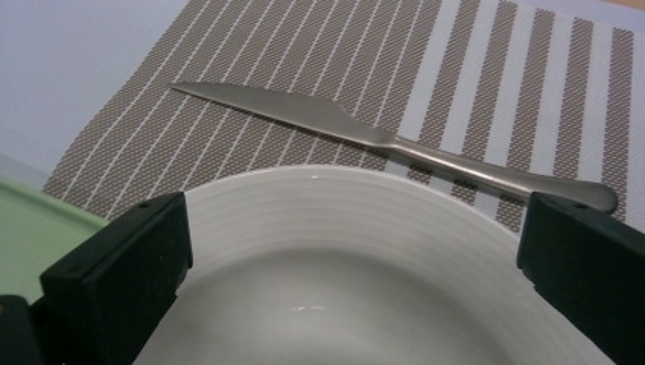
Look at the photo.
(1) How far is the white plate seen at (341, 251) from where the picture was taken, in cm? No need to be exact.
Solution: 12 centimeters
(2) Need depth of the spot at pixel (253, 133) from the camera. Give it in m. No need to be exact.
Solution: 0.17 meters
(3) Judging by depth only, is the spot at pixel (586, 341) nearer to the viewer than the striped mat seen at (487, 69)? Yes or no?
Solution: Yes
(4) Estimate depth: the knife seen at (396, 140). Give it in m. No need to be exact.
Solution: 0.17 meters
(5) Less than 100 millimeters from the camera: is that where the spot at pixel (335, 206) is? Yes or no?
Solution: No
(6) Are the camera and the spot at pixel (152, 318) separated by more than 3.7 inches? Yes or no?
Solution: No
